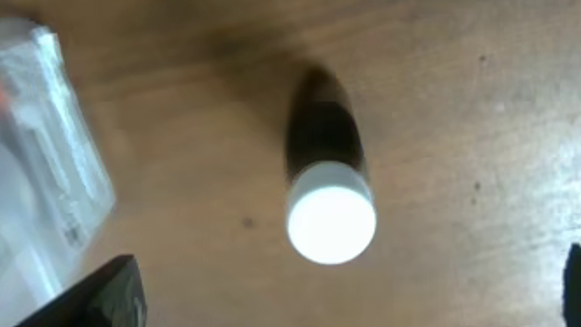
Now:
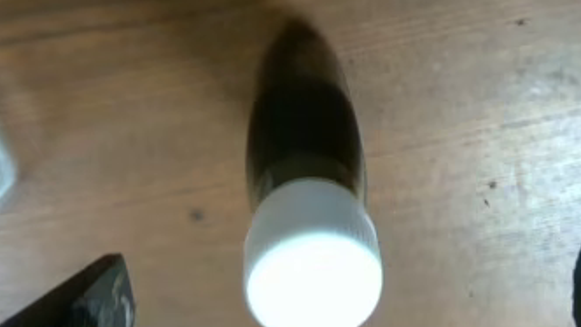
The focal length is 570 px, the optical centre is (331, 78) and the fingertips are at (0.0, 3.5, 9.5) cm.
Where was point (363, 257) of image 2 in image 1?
[366, 207]
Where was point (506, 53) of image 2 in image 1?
[475, 82]
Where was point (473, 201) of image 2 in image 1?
[464, 201]
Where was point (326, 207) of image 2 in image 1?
[337, 175]
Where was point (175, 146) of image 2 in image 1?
[230, 167]
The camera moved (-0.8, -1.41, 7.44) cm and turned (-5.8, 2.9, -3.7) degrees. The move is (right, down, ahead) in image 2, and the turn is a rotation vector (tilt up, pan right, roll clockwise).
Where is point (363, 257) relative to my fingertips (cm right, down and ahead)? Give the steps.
Match in image 1: (366, 207)
Lens distortion: small
Without the rotation = (366, 207) rotated by (5.8, -2.9, 3.7) degrees = (330, 148)
Disparity in y = 148 - 257 = -109 px
Pixels from centre = 148 - 78 = 70 px
Depth = (focal length * move down - pixels from centre * move ahead) / disparity = (570 * (-1.41) - 70 * 7.44) / (-109) = (-803.7 - 520.8) / (-109) = -1324.5 / (-109) = 12.2 cm
Right of the camera = (x - centre x) * depth / focal length = (363 - 331) * 12.2 / 570 = 0.7 cm
Down from the camera = (y - centre y) * depth / focal length = (257 - 78) * 12.2 / 570 = 3.8 cm
Offset = (right, down, depth) - fingertips = (0.7, 3.8, 12.2) - (0.0, 3.5, 9.5) = (0.7, 0.3, 2.7) cm
Between the fingers? no
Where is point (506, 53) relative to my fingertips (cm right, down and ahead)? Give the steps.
Match in image 1: (475, 82)
Lens distortion: small
Without the rotation = (475, 82) rotated by (5.8, -2.9, 3.7) degrees = (446, 33)
Disparity in x = 446 - 506 = -60 px
Pixels from centre = 446 - 331 = 115 px
Depth = (focal length * move right - pixels from centre * move ahead) / disparity = (570 * (-0.8) - 115 * 7.44) / (-60) = (-456 - 855.6) / (-60) = -1311.6 / (-60) = 21.9 cm
Right of the camera = (x - centre x) * depth / focal length = (506 - 331) * 21.9 / 570 = 6.7 cm
Down from the camera = (y - centre y) * depth / focal length = (53 - 78) * 21.9 / 570 = -1.0 cm
Offset = (right, down, depth) - fingertips = (6.7, -1.0, 21.9) - (0.0, 3.5, 9.5) = (6.7, -4.5, 12.4) cm
Between the fingers? no
